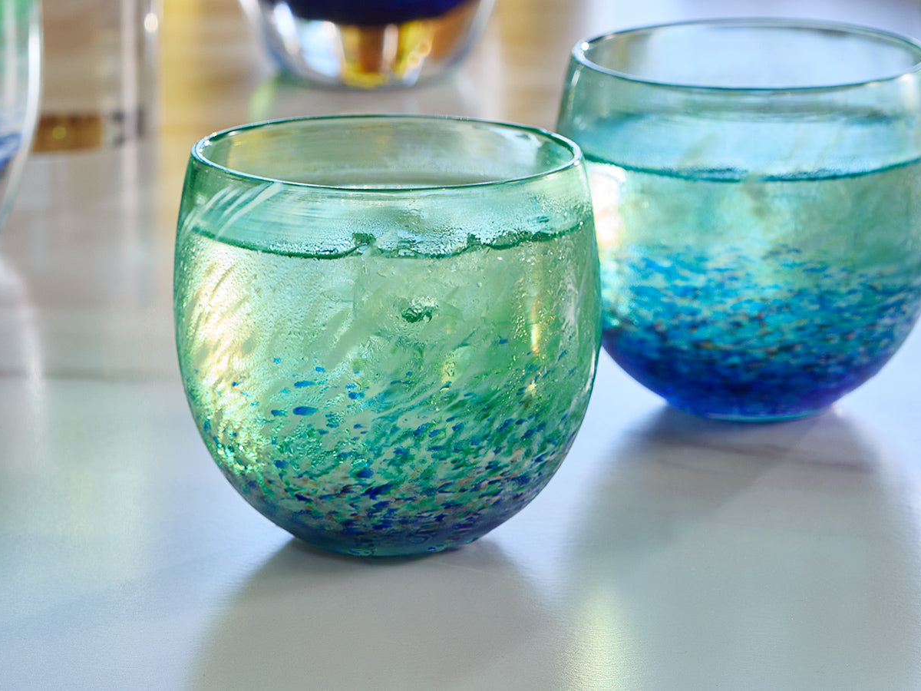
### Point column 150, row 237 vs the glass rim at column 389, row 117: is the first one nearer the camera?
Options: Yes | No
No

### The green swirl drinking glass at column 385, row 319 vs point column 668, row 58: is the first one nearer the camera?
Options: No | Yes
Yes

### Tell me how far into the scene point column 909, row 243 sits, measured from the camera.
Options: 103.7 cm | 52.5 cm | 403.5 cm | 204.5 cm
52.5 cm

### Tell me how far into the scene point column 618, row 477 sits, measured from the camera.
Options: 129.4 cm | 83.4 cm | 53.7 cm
53.7 cm

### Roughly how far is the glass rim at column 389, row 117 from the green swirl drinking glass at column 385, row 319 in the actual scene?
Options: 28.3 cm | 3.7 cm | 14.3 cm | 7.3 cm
7.3 cm

